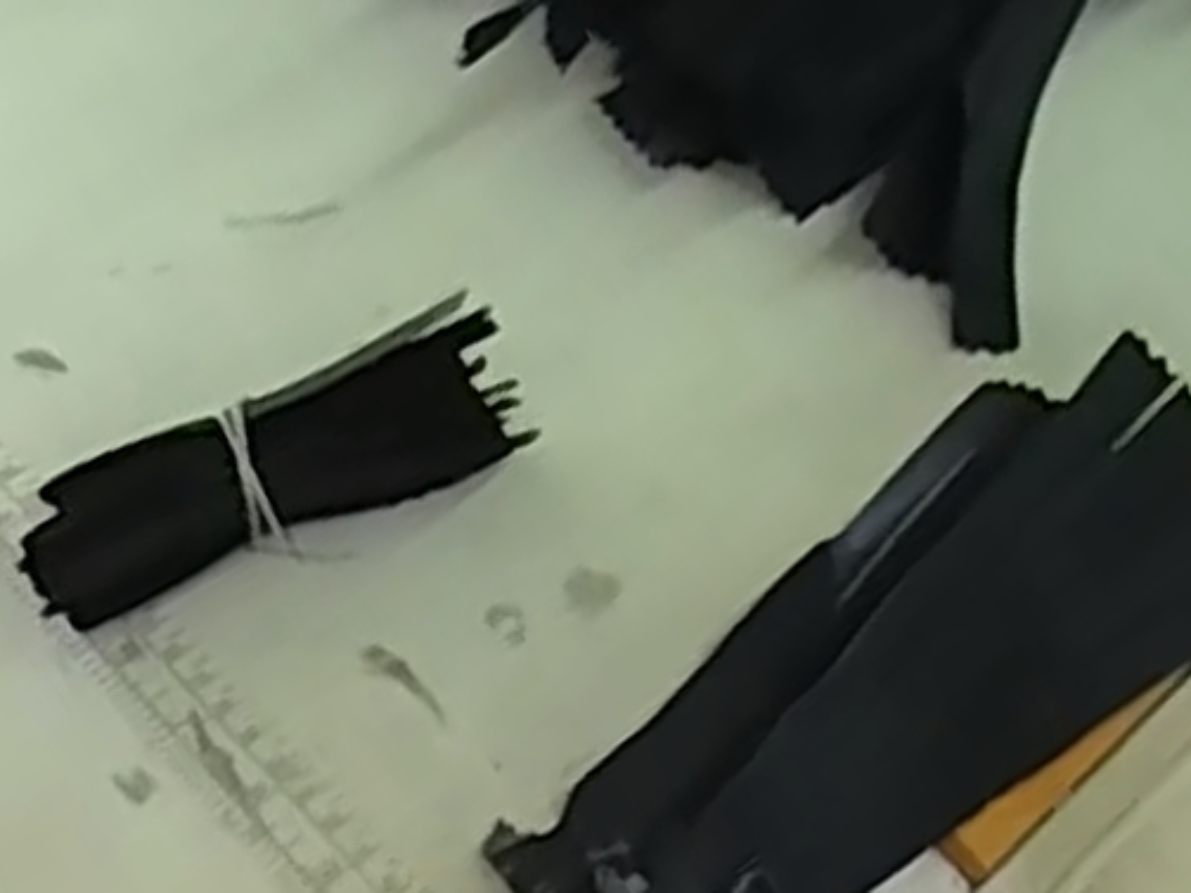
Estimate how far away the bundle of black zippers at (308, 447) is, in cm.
41.8
